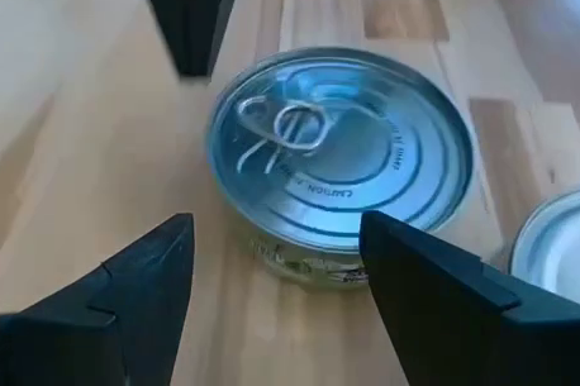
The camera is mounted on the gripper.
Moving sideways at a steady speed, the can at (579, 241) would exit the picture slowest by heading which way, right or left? left
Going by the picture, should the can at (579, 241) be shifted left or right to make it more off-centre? right
